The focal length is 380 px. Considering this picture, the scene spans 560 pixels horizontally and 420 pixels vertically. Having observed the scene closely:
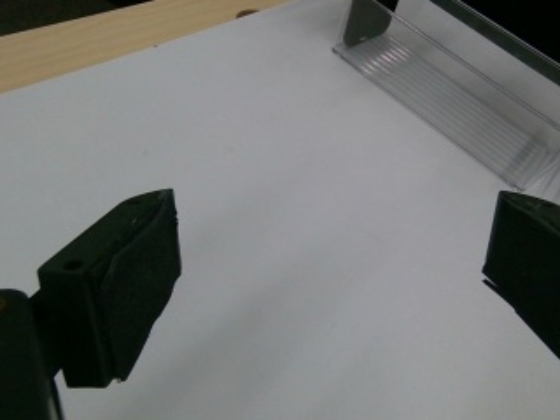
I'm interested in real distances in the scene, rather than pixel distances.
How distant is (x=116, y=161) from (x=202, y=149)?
64 millimetres

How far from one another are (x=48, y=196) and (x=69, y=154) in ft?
0.126

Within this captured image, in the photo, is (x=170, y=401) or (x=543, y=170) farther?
(x=543, y=170)

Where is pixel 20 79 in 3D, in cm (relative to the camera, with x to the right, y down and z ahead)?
(-22.6, -11.4, 34.8)

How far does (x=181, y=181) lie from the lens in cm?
29.3

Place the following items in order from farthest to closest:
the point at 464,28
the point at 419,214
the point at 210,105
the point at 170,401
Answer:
the point at 464,28 → the point at 210,105 → the point at 419,214 → the point at 170,401

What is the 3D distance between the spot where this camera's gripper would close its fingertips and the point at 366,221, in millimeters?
196

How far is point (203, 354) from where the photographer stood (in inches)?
8.93

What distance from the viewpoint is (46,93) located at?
0.318 metres

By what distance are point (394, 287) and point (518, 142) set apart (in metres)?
0.246

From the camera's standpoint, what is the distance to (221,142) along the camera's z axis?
1.050 ft

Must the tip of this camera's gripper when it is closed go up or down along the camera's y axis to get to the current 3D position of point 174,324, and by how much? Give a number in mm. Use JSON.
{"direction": "down", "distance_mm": 67}

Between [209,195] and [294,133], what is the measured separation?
0.331ft

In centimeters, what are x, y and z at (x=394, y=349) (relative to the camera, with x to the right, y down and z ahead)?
(7.6, 9.2, 24.5)

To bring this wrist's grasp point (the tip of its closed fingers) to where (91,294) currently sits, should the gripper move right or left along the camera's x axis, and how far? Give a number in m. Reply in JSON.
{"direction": "left", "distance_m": 0.049}

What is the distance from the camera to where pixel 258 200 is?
0.965 ft

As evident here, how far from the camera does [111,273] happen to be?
0.067 metres

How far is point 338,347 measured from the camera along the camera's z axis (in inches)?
9.48

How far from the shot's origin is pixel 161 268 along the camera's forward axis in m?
0.085

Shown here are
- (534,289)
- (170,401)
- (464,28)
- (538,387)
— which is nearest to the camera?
(534,289)

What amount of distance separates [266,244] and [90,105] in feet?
0.610

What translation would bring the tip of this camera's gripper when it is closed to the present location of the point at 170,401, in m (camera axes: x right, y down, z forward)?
(-0.078, 0.102, 0.100)

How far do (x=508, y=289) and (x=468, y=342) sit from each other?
0.196m

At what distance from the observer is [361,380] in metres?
0.231

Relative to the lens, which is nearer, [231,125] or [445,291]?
[445,291]

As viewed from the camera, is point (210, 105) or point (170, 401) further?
point (210, 105)

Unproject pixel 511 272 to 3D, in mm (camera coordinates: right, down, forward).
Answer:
(57, 15, 88)
